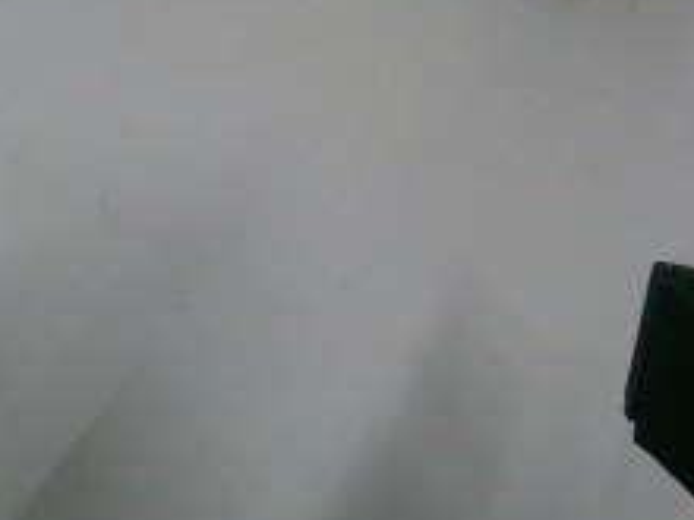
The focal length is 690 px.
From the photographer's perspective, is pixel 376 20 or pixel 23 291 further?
pixel 376 20

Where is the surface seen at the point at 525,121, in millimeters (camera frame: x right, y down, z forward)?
(47, -37, 192)

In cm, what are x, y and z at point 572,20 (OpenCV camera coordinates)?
(6.9, -7.5, 22.4)

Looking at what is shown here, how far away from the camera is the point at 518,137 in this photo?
0.188 m

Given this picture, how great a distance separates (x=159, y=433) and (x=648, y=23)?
0.656ft

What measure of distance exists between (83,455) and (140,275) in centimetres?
3.9

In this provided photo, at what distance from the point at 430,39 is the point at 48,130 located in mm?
112

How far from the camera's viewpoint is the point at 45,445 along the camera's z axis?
11.5 centimetres

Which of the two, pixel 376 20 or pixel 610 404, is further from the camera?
pixel 376 20

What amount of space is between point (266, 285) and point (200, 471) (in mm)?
41

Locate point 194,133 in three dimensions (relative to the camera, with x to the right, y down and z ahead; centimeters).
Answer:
(-3.7, -3.1, 16.2)

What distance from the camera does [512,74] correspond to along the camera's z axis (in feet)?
0.665

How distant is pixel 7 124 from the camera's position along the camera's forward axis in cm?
15.0

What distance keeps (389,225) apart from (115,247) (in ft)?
0.205

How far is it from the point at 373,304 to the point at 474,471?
3.8cm

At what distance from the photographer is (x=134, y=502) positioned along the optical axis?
0.374 ft

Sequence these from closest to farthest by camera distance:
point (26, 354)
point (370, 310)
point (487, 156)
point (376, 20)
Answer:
point (26, 354), point (370, 310), point (487, 156), point (376, 20)

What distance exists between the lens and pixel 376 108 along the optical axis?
0.597ft

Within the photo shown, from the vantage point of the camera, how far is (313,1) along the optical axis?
20.1 cm

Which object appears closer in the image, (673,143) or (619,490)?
(619,490)

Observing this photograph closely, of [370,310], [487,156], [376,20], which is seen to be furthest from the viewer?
[376,20]

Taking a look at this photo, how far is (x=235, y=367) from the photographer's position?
13.2cm

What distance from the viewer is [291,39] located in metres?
0.190
